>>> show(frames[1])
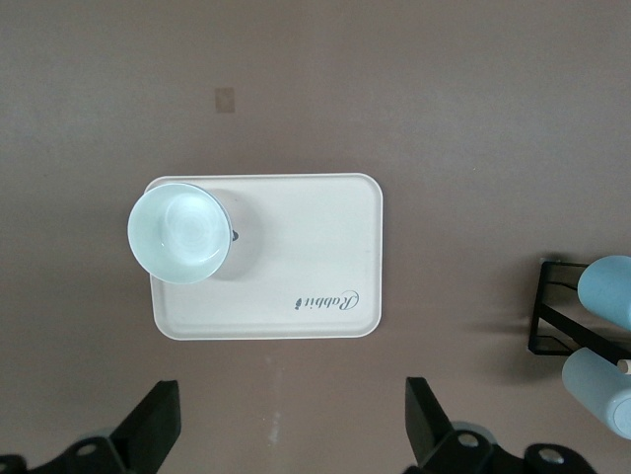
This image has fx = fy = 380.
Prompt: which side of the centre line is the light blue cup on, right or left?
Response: left

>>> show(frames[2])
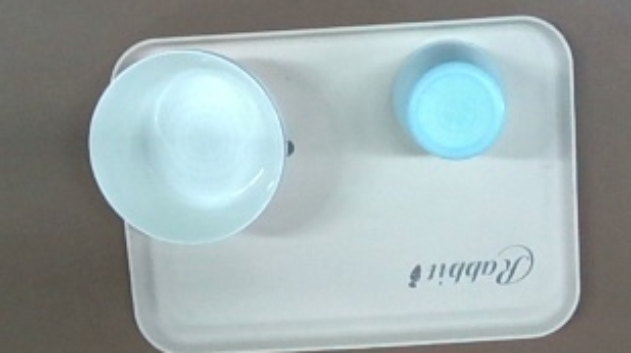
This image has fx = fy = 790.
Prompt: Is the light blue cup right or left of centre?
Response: right

